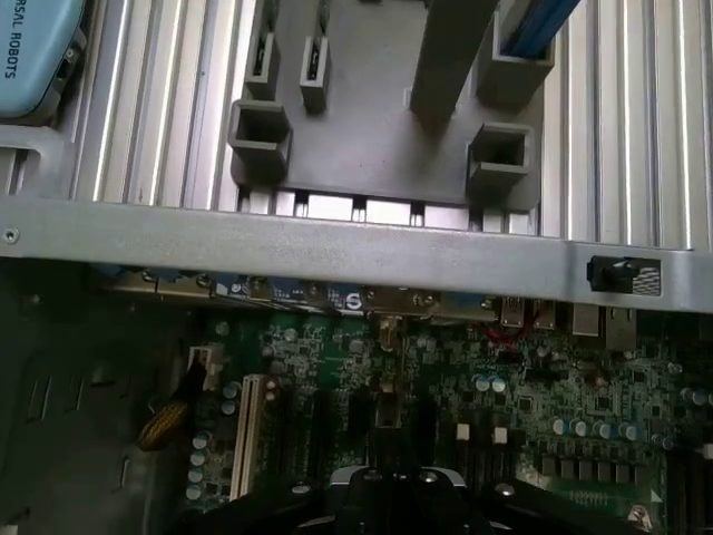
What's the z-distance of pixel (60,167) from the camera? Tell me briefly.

Looks like 15.9 cm.

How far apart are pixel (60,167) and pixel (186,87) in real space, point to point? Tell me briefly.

Just about 18.3 cm.

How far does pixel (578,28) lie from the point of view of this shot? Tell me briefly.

Somewhere near 31.9 cm.

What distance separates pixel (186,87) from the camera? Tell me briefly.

Approximately 31.4 cm.

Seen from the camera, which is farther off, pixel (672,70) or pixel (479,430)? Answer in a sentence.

That's pixel (672,70).

